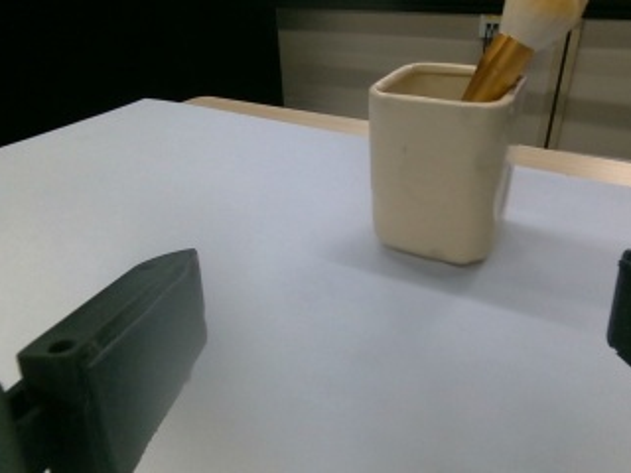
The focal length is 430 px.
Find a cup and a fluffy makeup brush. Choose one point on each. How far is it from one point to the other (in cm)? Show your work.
Cup: pixel (436, 135), depth ≈ 23.2 cm
Fluffy makeup brush: pixel (539, 20), depth ≈ 23.2 cm
Offset across the image ≈ 8.4 cm
Depth offset = 23.2 - 23.2 = 0.0 cm
Distance = sqrt(offset across the image^2 + depth offset^2) = sqrt(8.4^2 + 0.0^2) = 8.4 cm
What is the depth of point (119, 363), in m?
0.062
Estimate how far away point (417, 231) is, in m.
0.273
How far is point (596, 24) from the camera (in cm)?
122.1
